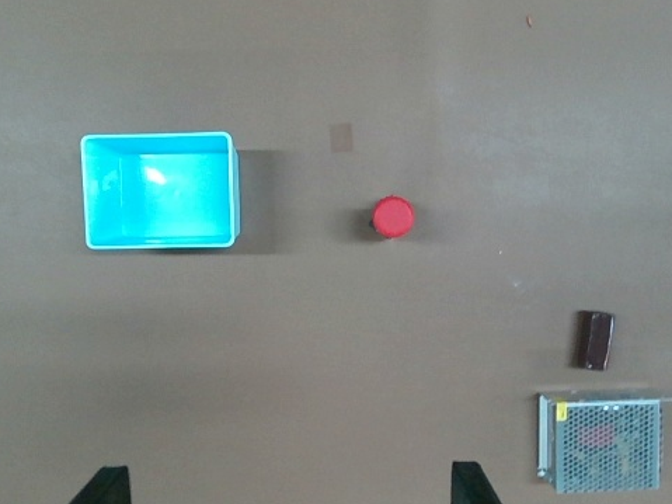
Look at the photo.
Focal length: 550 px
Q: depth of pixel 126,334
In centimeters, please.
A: 59.5
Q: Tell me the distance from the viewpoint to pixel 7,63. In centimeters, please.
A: 57.8
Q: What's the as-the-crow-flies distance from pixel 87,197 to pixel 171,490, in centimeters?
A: 34.0
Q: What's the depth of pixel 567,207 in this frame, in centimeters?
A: 59.0
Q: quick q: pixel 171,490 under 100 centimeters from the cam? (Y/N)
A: Y
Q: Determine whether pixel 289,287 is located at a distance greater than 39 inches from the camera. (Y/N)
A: N
